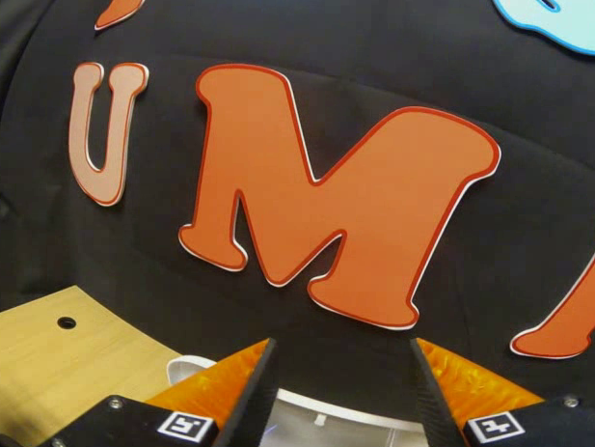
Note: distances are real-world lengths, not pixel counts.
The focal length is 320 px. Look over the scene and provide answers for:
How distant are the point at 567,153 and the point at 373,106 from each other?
0.189m

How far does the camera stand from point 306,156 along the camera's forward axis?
0.302 meters

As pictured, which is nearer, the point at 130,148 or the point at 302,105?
the point at 302,105

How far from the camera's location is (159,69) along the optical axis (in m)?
0.346

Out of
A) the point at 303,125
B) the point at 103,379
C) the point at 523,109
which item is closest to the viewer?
the point at 523,109

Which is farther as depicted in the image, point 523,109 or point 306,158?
point 306,158

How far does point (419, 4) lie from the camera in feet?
0.711

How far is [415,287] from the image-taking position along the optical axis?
298 millimetres

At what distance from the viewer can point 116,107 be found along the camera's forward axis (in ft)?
1.277

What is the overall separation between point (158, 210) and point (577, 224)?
493 mm

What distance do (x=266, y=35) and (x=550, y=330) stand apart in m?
0.482

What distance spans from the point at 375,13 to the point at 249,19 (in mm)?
139

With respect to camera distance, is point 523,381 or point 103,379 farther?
point 103,379

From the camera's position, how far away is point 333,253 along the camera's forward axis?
0.322 m

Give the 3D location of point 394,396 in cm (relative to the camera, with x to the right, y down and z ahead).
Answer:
(12.4, 26.1, 35.2)

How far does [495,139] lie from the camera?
23.0 cm

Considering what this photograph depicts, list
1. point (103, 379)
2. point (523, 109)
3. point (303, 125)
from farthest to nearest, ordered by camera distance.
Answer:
point (103, 379) → point (303, 125) → point (523, 109)

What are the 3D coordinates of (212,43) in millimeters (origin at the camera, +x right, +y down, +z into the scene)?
(-106, -236, 308)

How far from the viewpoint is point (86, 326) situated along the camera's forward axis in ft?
1.844

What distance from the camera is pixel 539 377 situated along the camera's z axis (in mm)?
269

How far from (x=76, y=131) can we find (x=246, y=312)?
46.6cm

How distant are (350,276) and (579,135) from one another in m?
0.281

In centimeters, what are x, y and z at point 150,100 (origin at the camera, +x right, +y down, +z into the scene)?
(-20.0, -18.5, 36.4)
